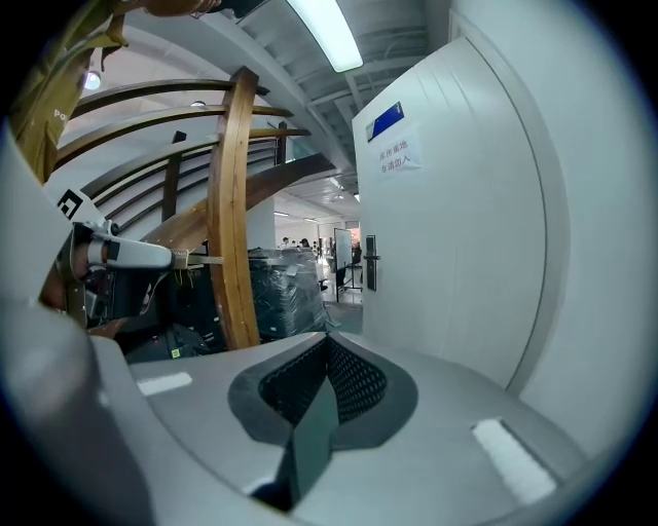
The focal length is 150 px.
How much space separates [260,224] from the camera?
8.073ft

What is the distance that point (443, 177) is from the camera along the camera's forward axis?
494 mm

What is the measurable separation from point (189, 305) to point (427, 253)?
5.030 feet

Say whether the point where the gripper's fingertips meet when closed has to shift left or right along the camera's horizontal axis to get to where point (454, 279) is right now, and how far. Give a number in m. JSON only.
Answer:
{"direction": "right", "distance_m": 0.500}

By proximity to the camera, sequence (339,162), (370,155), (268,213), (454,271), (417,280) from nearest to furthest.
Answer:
1. (454,271)
2. (417,280)
3. (370,155)
4. (339,162)
5. (268,213)

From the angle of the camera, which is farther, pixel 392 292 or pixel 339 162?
pixel 339 162

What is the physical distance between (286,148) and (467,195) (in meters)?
3.189

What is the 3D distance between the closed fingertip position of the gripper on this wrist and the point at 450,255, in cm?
64.2

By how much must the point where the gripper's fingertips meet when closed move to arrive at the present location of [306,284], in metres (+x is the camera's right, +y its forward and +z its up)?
(-0.218, 1.389, -0.185)

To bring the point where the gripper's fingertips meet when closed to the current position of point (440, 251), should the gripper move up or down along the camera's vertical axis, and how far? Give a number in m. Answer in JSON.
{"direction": "up", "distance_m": 0.088}

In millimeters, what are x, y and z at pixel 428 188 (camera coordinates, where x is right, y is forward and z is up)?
(420, 565, 305)

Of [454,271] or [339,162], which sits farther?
[339,162]

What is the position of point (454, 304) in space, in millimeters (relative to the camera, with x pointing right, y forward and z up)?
(502, 512, -180)

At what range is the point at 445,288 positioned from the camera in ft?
1.799

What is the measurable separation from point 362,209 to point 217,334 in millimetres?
1503

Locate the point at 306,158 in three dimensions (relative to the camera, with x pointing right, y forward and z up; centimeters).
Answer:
(-25.5, 153.2, 112.1)

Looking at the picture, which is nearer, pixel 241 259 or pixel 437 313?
pixel 437 313

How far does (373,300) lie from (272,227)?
2.383 m

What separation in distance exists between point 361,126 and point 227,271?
1.179 m

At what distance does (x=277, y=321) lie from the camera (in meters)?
1.279

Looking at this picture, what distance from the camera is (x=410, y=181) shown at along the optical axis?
63.0cm

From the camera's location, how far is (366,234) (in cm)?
96.1

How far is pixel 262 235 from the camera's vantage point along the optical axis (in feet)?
8.211

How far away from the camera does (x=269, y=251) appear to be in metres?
1.304

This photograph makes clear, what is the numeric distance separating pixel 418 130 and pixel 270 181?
1043 mm

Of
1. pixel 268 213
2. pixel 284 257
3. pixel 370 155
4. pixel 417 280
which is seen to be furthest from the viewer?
pixel 268 213

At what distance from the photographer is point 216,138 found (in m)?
0.587
